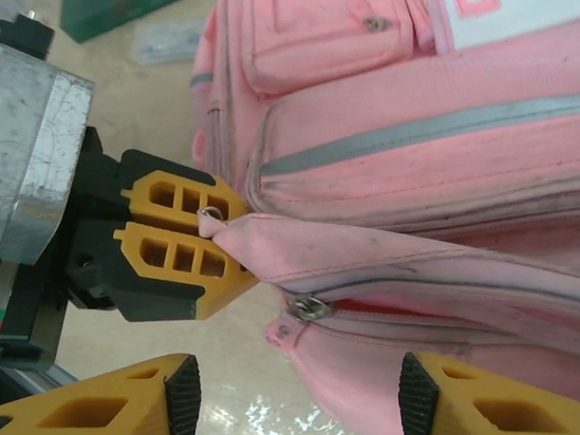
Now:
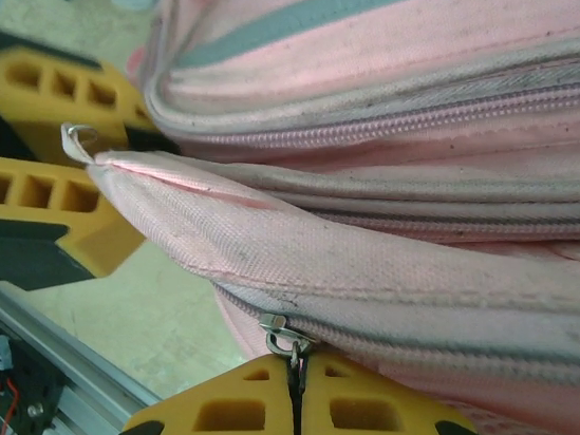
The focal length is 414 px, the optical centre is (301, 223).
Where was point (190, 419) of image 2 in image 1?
on the gripper
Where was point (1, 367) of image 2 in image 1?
out of view
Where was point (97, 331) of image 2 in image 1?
[80, 357]
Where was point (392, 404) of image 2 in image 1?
on the gripper
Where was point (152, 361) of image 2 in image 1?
hidden
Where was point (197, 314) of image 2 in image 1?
[188, 343]
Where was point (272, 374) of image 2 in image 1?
on the gripper
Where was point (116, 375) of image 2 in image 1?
hidden
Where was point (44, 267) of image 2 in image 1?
moved
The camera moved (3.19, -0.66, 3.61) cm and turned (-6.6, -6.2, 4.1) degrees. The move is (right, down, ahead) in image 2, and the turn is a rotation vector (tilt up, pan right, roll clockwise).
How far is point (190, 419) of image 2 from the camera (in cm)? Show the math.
Match in image 1: it moves with the camera, so can't triangulate
Estimated depth ≈ 6.3 cm
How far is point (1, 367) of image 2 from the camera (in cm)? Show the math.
Match in image 1: out of view, so can't triangulate
Estimated depth ≈ 39.8 cm
